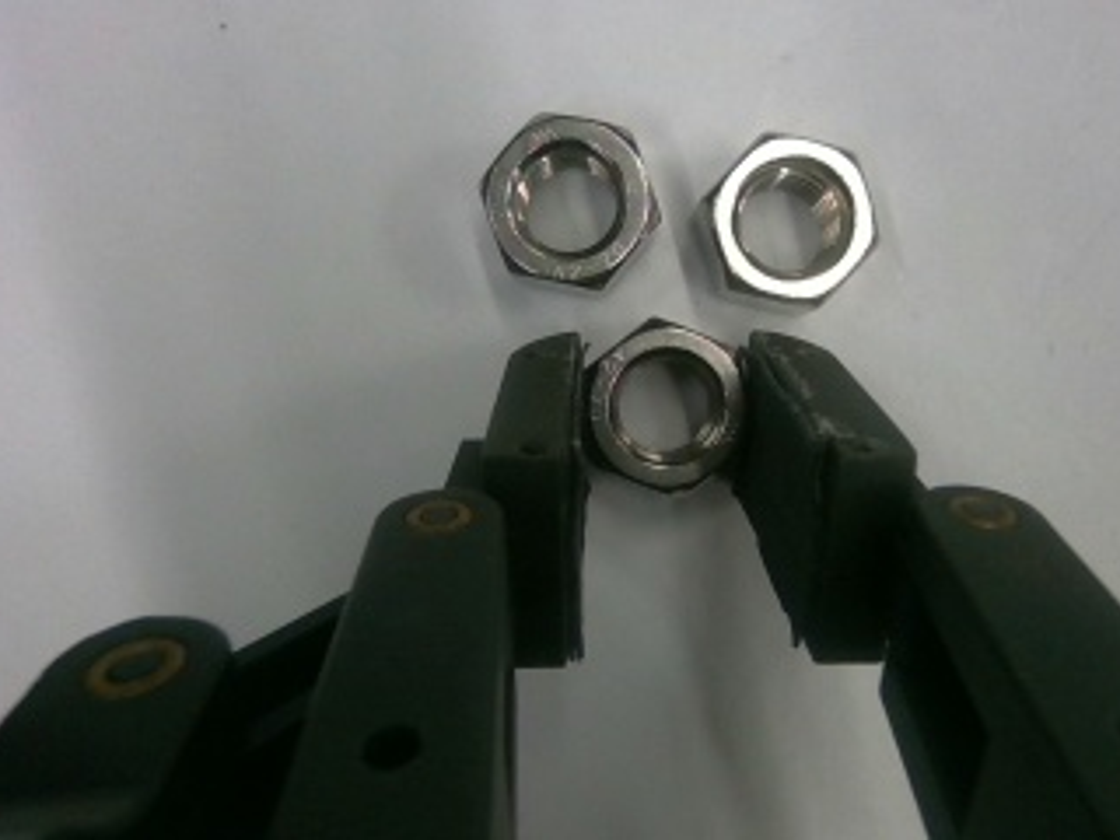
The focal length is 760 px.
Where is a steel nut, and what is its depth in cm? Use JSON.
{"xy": [677, 467], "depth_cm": 8.9}
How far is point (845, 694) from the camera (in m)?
0.109
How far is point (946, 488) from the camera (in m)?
0.075
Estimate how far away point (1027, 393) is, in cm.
10.7
